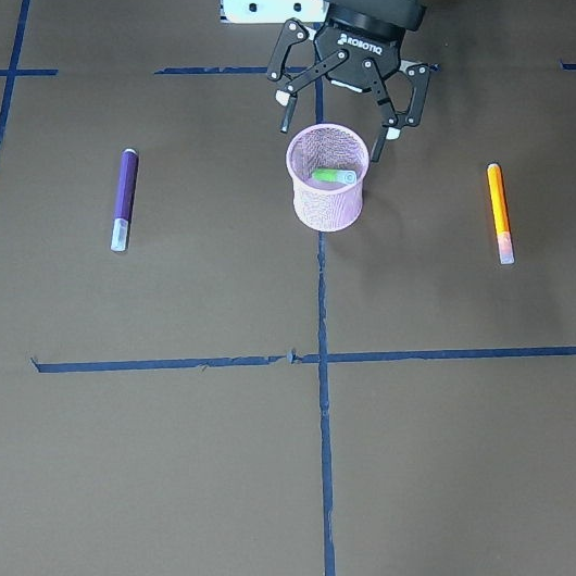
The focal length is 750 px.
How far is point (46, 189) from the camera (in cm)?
90.8
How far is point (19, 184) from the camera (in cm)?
90.7
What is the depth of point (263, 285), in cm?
87.0
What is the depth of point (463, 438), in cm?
80.7
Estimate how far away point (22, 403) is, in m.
0.802
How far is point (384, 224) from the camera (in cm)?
90.6
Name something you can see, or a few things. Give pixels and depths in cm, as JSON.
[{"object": "orange highlighter pen", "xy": [502, 218], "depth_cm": 91.1}, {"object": "purple highlighter pen", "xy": [128, 164], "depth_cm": 91.8}]
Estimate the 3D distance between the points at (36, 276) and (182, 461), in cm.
27.8
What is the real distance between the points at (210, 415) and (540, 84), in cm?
60.4
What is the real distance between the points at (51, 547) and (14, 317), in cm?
25.2
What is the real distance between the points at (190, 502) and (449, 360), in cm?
31.3
